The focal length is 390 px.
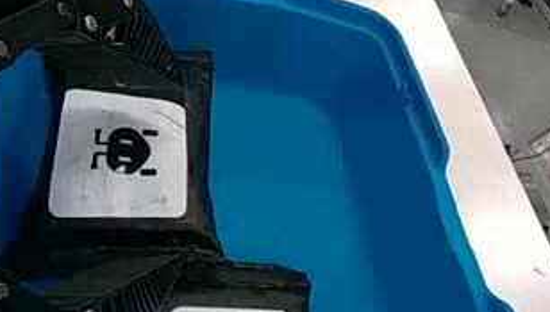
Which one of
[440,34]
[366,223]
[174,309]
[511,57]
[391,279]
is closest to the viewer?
[174,309]

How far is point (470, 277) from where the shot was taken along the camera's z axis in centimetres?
18.5

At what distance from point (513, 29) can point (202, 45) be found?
2.933m

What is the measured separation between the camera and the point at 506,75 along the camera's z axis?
84.87 inches

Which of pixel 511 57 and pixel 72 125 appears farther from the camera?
pixel 511 57

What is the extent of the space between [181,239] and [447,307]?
138 millimetres

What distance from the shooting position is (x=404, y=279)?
21.9 cm

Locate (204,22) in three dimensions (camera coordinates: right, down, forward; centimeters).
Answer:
(-4.2, -8.2, 24.6)

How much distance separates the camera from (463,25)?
2268 millimetres

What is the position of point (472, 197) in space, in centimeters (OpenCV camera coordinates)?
(17.5, 3.6, 32.6)

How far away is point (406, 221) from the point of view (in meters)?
0.224

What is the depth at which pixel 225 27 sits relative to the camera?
25.1 cm

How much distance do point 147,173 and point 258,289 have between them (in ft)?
0.246

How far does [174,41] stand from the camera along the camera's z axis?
0.255 meters

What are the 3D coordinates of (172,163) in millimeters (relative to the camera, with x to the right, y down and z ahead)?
(-47, 3, 185)

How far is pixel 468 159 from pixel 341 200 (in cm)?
16.5

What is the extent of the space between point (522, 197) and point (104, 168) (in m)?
0.358

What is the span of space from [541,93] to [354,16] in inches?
99.15

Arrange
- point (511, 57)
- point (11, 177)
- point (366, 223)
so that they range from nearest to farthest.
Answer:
point (11, 177) → point (366, 223) → point (511, 57)

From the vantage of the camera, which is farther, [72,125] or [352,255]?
[352,255]

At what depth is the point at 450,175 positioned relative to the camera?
33.2cm

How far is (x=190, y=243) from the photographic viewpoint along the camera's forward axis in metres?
0.184

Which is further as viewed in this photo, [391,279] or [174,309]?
[391,279]
